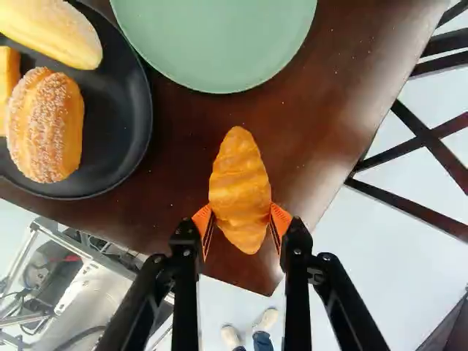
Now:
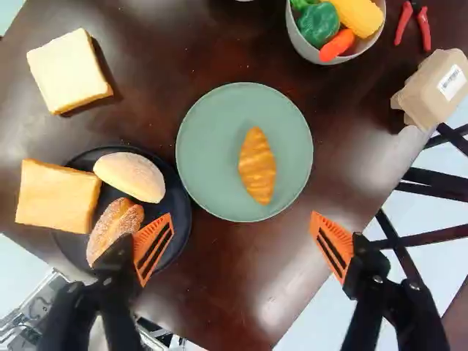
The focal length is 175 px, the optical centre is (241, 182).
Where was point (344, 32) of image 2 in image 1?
out of view
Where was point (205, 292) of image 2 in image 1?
[193, 202]
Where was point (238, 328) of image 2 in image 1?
hidden
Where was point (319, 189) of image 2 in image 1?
[328, 32]
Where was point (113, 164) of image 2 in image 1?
[15, 3]
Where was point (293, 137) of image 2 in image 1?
out of view
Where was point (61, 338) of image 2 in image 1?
on the gripper
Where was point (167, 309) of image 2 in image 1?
[148, 231]
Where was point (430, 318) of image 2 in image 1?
on the gripper
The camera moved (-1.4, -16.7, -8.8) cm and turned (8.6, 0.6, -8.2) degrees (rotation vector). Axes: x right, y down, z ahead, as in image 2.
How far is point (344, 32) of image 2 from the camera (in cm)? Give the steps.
In image 1: out of view, so can't triangulate
Depth by eye ≈ 27.1 cm
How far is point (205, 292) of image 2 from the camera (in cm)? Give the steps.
In image 1: (193, 202)
Lens distortion: small
Corrected for the turn = (193, 202) rotated by (-8.6, -0.6, 8.2) degrees = (185, 222)
Disparity in y = 222 − 292 = -70 px
Pixels from centre = 222 − 182 = 40 px
Depth = (focal length × move down − pixels from centre × move ahead) ÷ disparity = (175 × (-16.7) − 40 × (-8.8)) ÷ (-70) = (-2922.5 − (-352)) ÷ (-70) = -2570.5 ÷ (-70) = 36.7 cm
